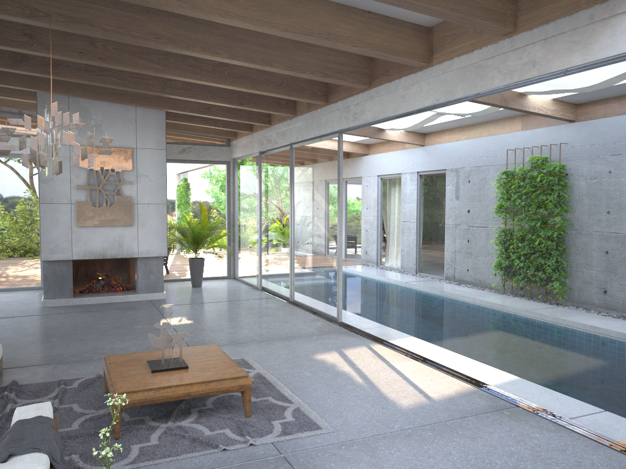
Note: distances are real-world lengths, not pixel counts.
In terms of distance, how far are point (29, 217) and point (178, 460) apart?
343 inches

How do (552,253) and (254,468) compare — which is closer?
(254,468)

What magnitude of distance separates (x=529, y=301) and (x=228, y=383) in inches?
270

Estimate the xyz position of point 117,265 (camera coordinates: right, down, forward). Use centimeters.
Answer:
(-412, 65, 1139)

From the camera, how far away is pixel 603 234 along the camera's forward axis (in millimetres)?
8542

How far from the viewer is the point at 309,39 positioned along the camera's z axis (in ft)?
16.5

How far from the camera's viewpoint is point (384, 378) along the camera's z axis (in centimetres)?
535

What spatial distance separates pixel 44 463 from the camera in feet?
8.31

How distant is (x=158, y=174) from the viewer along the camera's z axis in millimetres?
9613

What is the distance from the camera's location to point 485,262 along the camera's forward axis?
10977mm

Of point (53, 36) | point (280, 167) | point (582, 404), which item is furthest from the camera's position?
point (280, 167)

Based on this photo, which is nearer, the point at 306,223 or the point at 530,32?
the point at 530,32

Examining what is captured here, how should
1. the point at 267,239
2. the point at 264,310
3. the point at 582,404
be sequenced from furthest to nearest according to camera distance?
the point at 267,239 → the point at 264,310 → the point at 582,404

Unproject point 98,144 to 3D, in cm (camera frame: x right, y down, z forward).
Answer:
(-363, -153, 918)

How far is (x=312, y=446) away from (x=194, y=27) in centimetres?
429

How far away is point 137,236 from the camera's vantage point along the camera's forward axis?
9.53m

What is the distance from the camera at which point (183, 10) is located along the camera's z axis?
14.8 ft

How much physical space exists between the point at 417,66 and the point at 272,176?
16.6ft

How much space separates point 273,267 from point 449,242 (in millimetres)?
4148

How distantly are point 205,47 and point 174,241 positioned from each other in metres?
5.72

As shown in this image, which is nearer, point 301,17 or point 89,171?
point 301,17

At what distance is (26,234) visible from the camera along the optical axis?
35.2 feet

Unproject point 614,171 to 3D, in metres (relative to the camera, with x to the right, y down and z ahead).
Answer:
(4.64, -0.97, 8.35)
